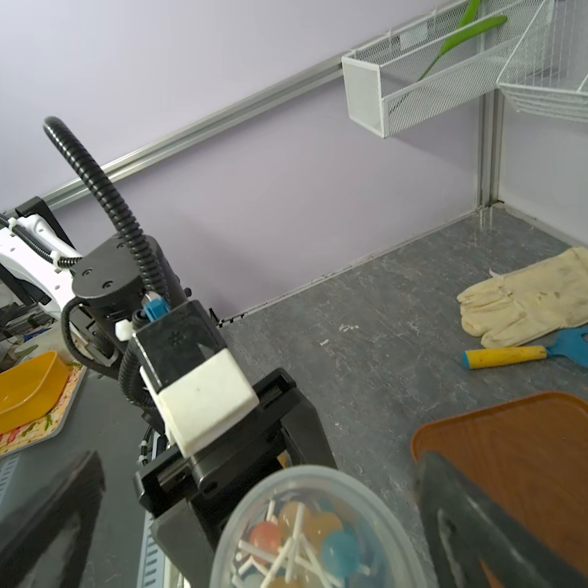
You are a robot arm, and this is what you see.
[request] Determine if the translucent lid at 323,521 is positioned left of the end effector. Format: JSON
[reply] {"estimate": false}
